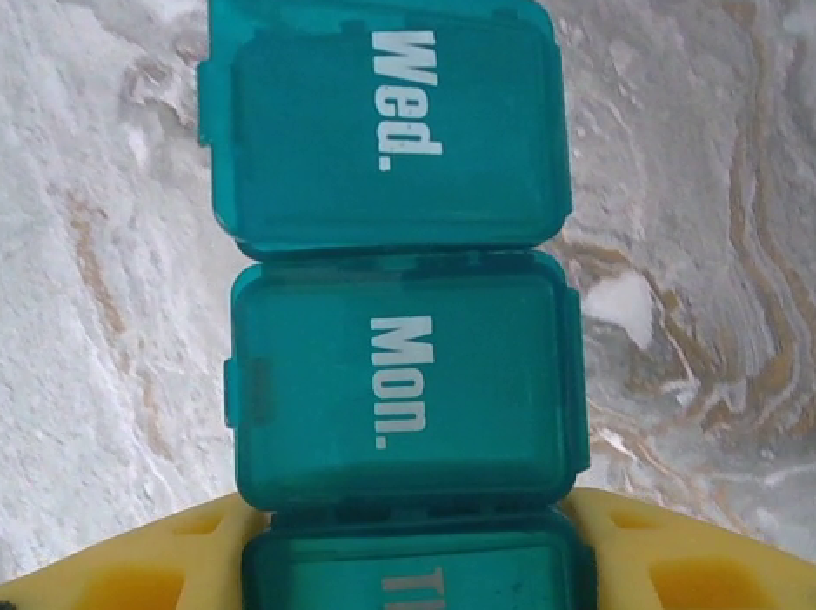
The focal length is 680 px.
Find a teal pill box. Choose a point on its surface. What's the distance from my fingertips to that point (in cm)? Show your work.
Where the fingertips would meet: at (418, 527), depth: about 9.3 cm
Teal pill box: at (383, 112), depth: about 7.6 cm
Forward = object depth - fingertip depth = 7.6 - 9.3 = -1.7 cm
Right of the fingertips: about -0.4 cm
Down from the fingertips: about -5.3 cm
Straight-line distance = sqrt(forward^2 + right^2 + down^2) = sqrt((-1.7)^2 + (-0.4)^2 + (-5.3)^2) = 5.6 cm
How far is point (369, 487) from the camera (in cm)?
7.4
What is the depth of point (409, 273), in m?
0.076
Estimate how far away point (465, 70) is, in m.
0.076
